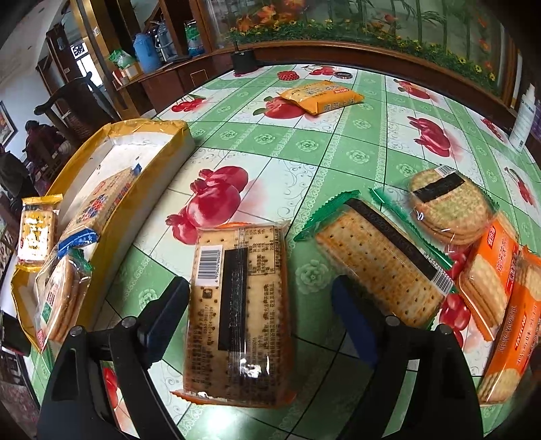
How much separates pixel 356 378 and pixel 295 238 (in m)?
0.100

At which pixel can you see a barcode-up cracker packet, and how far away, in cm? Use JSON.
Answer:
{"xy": [238, 315], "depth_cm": 10.0}

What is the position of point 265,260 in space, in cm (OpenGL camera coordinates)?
(0.3, -2.1, -11.4)

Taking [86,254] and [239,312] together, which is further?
[86,254]

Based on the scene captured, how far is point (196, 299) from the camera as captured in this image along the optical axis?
0.109 m

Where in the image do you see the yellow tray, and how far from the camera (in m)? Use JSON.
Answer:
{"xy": [162, 169], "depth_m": 0.183}

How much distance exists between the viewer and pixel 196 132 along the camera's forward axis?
256 millimetres

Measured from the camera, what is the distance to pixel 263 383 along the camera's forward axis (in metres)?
0.078

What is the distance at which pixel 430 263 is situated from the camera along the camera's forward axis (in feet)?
0.294

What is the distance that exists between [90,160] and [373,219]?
0.366 meters

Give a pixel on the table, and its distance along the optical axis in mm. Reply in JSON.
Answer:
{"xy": [338, 149], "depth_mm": 186}

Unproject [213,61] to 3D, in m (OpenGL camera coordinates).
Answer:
(-0.291, 1.010, -1.005)

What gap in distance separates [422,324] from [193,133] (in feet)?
1.004

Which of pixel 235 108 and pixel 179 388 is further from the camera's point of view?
pixel 235 108

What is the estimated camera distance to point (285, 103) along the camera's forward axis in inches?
10.34

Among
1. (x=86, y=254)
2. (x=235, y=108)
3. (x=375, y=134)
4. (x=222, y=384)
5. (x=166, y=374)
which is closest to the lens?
(x=222, y=384)

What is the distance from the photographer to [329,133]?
0.203 meters

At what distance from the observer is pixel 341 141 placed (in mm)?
193

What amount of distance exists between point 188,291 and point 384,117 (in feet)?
0.941

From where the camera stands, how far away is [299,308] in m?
0.114
